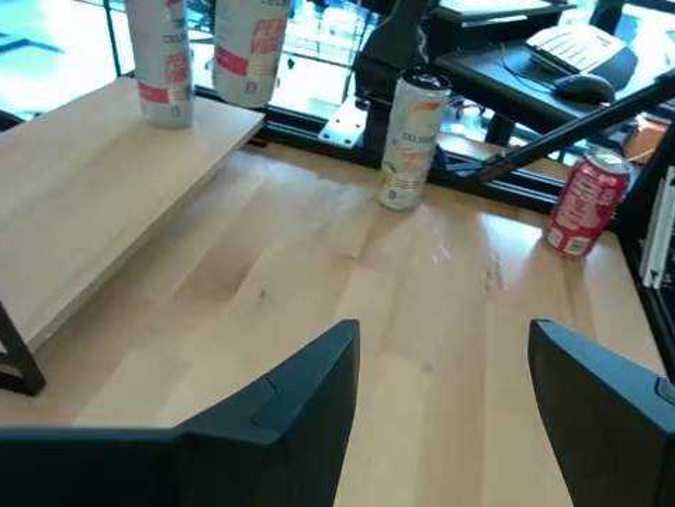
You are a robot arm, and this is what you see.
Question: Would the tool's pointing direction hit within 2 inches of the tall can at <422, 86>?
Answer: no

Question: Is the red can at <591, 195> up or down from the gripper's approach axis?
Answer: Move the gripper down.

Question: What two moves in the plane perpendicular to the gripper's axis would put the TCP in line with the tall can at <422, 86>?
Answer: You'd move 1.1 centimeters right and 6.2 centimeters up.

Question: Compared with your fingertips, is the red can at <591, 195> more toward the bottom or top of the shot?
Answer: The red can at <591, 195> is nearer the top of the shot than the fingertips.

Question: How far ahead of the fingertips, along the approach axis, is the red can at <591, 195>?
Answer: Close to 39.7 centimeters.

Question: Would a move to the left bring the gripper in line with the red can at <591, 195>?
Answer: no

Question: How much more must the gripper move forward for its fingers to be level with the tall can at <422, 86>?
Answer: About 41.1 centimeters along the axis.

